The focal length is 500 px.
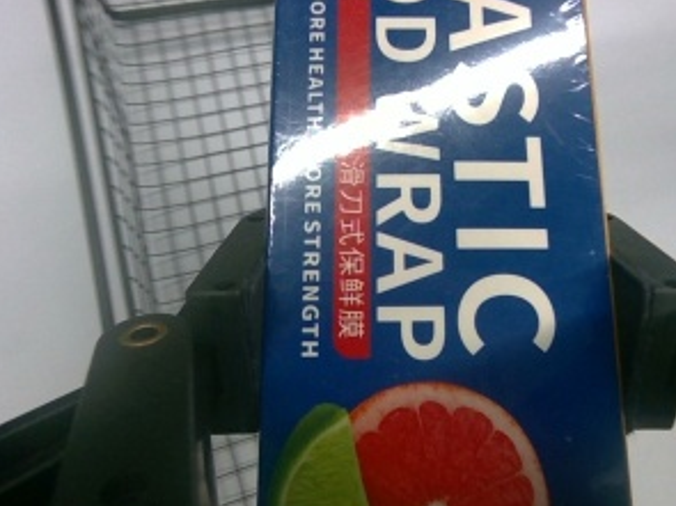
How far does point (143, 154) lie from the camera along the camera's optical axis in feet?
0.956

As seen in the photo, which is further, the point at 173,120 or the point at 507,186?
the point at 173,120

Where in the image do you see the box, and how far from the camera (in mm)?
[436,269], 63 mm

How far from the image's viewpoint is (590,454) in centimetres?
5.7

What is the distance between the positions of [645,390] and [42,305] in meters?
0.284

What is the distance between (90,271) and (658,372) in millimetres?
276

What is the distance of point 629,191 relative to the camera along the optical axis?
30.4 cm

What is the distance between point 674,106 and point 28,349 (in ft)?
1.382

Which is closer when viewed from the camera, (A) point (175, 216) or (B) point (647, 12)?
(A) point (175, 216)

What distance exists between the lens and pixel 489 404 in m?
0.059

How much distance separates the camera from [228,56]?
0.310 meters

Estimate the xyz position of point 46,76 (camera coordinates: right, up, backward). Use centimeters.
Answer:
(-16.3, 10.0, -30.2)

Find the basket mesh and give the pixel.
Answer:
(173, 131)

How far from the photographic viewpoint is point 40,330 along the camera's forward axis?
26.7 centimetres

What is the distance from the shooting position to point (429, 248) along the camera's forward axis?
0.064 m

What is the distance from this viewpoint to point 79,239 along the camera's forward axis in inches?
10.99

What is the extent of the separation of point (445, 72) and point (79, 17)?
1.001 feet

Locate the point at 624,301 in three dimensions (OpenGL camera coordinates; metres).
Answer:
(0.036, -0.006, -0.059)

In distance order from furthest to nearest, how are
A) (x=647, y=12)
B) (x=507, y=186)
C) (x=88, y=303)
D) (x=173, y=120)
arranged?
(x=647, y=12) > (x=173, y=120) > (x=88, y=303) > (x=507, y=186)
